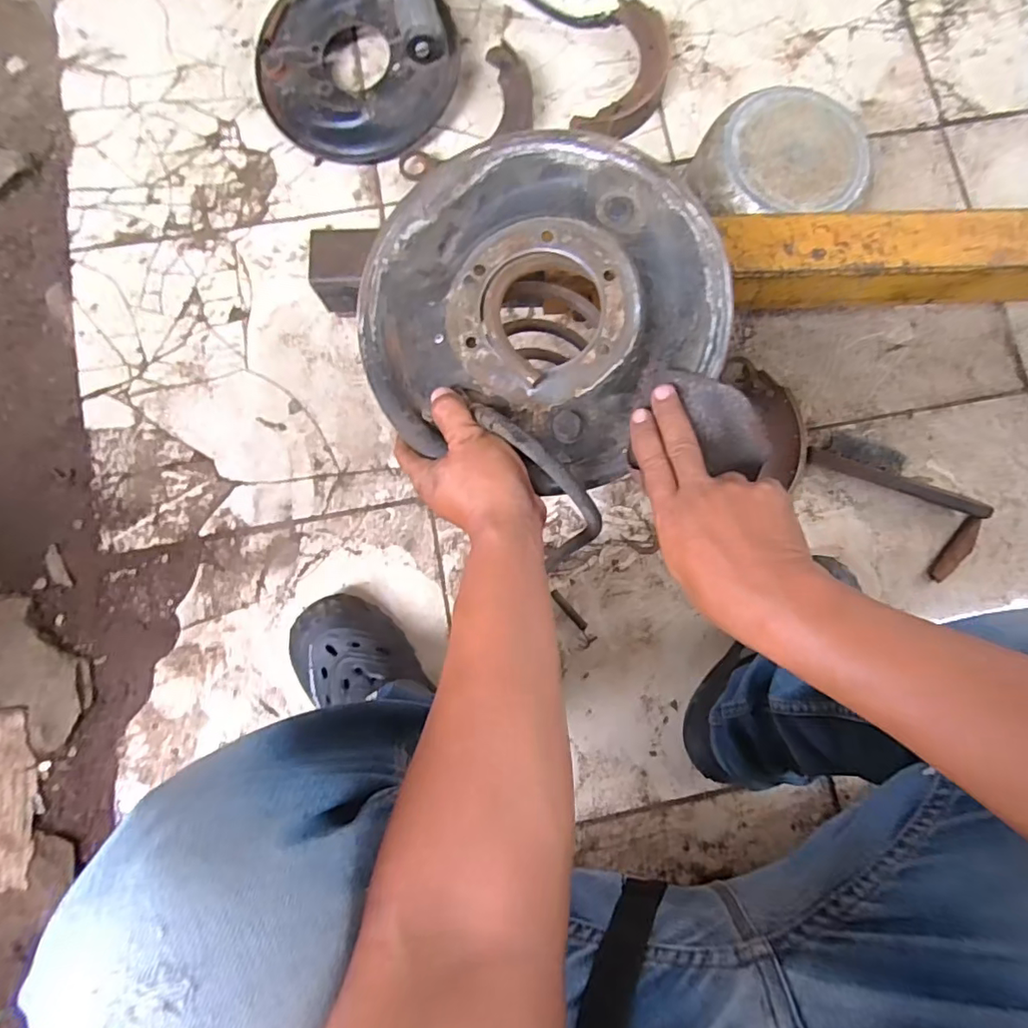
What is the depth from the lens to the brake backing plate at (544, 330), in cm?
40.5
